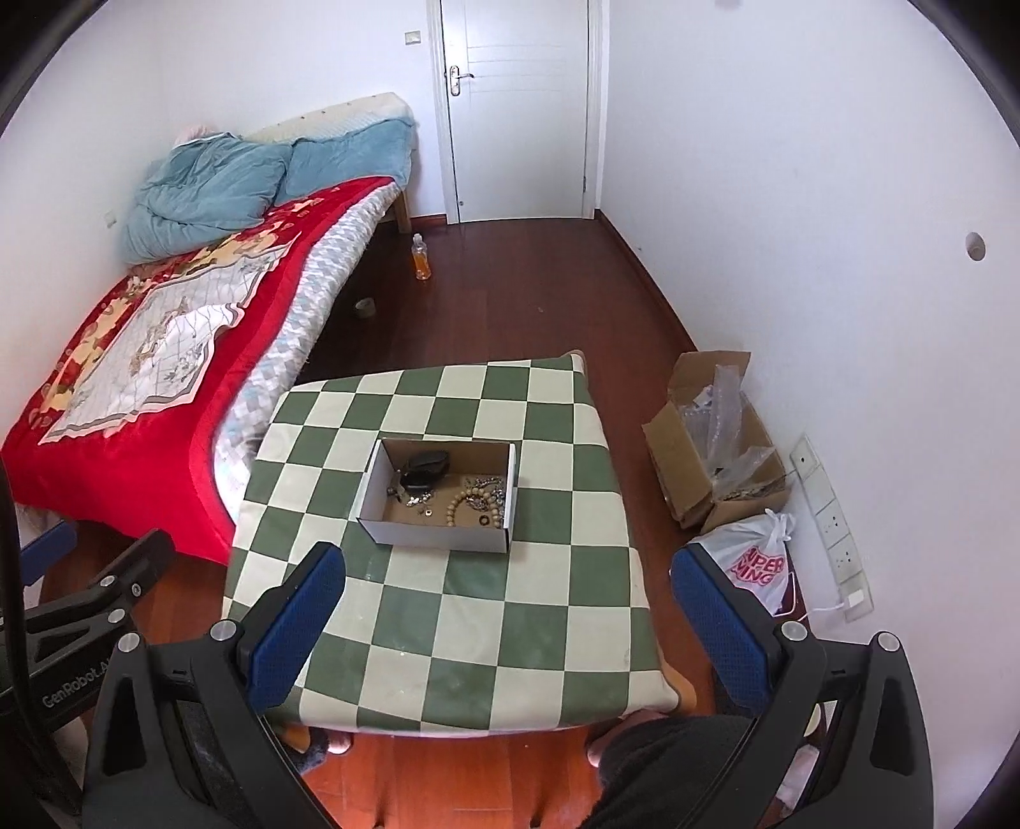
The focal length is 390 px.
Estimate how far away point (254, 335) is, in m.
0.717
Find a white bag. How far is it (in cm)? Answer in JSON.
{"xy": [749, 548], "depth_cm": 67.8}
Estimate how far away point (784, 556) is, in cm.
62.0
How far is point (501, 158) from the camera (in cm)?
183.4
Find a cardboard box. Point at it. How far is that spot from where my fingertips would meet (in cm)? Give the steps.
Where the fingertips would meet: pixel (510, 541), depth ≈ 12.9 cm
Cardboard box: pixel (405, 530), depth ≈ 42.4 cm
Ahead = object depth - fingertip depth = 42.4 - 12.9 = 29.5 cm
Right of the fingertips ≈ -11.5 cm
Down from the fingertips ≈ 7.3 cm
Total distance = sqrt(ahead^2 + right^2 + down^2) = sqrt(29.5^2 + (-11.5)^2 + 7.3^2) = 32.5 cm
